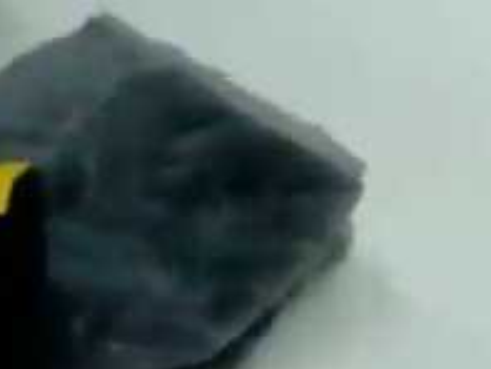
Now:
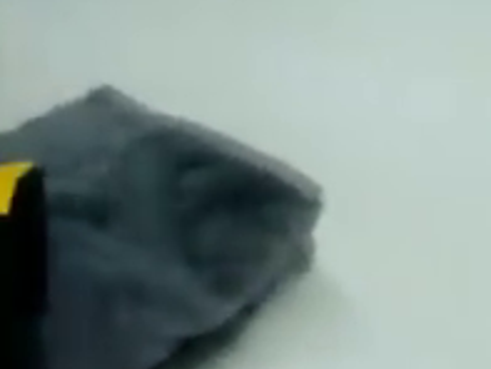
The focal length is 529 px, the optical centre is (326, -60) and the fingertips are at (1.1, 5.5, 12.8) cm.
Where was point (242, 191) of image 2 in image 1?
[270, 173]
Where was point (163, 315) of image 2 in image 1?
[160, 338]
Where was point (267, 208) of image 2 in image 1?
[298, 196]
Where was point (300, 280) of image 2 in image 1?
[337, 268]
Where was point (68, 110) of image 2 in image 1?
[82, 48]
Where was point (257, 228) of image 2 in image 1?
[284, 224]
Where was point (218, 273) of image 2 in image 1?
[224, 289]
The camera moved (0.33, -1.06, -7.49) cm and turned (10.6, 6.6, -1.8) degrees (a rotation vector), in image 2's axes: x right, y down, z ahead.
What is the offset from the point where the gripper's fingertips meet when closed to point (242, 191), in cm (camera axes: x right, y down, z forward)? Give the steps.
Same point in image 1: (270, 173)
Lens distortion: too large to triangulate
Estimated depth ≈ 22.1 cm
Right of the camera ≈ -3.8 cm
Down from the camera ≈ 11.5 cm
From the fingertips = (right, down, depth) − fingertips = (-3.8, 11.5, 22.1) − (1.1, 5.5, 12.8) = (-4.9, 6.0, 9.3) cm
Between the fingers? no
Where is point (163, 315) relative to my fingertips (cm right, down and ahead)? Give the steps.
Same point in image 1: (160, 338)
Lens distortion: large, but it has little effect on this depth
With the camera's turn undone = (160, 338) rotated by (-10.6, -6.6, 1.8) degrees = (33, 539)
Shift in y = 539 − 315 = 224 px
Pixels from centre = 539 − (-60) = 599 px
Depth = (focal length × move down − pixels from centre × move ahead) ÷ shift = (529 × (-1.06) − 599 × (-7.49)) ÷ 224 = (-560.74 − (-4486.51)) ÷ 224 = 3925.77 ÷ 224 = 17.5 cm
Right of the camera ≈ -6.9 cm
Down from the camera ≈ 15.9 cm
From the fingertips = (right, down, depth) − fingertips = (-6.9, 15.9, 17.5) − (1.1, 5.5, 12.8) = (-8.0, 10.4, 4.7) cm
Between the fingers? no
